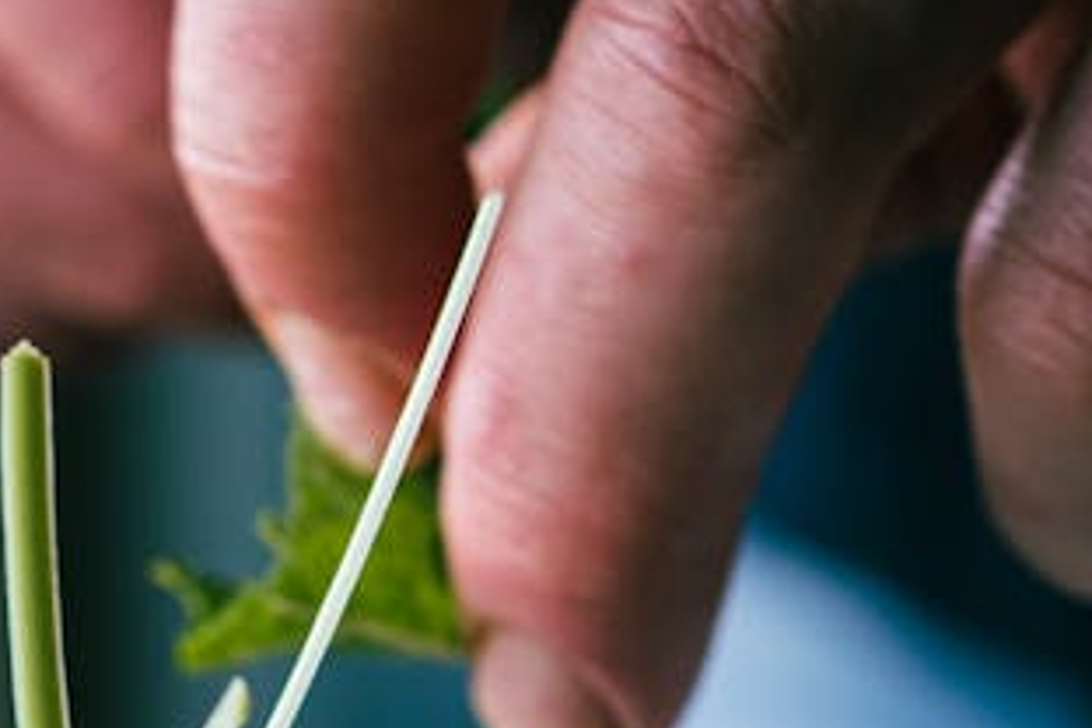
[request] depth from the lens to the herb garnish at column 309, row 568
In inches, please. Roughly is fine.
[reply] 13 in
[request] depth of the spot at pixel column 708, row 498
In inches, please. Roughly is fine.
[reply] 13 in
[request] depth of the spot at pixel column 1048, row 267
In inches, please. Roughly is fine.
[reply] 13 in
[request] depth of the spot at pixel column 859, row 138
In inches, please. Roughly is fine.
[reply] 13 in
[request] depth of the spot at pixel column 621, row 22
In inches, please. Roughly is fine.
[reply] 12 in
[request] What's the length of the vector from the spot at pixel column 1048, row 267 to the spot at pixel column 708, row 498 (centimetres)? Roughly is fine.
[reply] 3 cm
